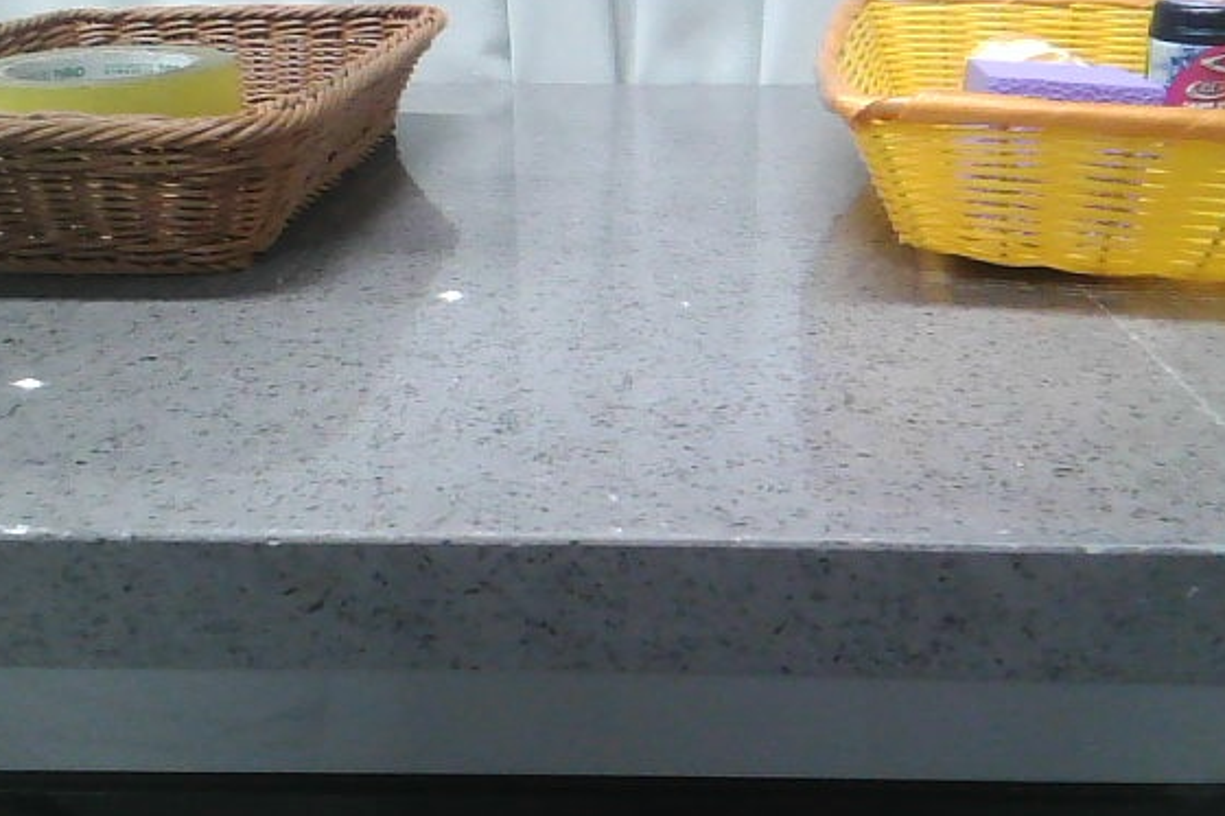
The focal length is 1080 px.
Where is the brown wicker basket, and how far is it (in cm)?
(20, 191), 38.1 cm
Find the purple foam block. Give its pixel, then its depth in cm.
(1000, 79), 38.7 cm
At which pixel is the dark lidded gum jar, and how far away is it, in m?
(1197, 40), 0.522 m
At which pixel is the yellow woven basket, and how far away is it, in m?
(1062, 184), 0.359 m
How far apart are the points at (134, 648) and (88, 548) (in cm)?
2.9
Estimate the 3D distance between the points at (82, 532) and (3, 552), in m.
0.019
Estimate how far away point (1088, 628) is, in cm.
25.6
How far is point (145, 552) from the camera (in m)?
0.254
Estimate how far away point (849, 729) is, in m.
0.295
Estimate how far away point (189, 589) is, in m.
0.257
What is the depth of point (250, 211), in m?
0.400
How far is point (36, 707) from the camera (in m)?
0.295
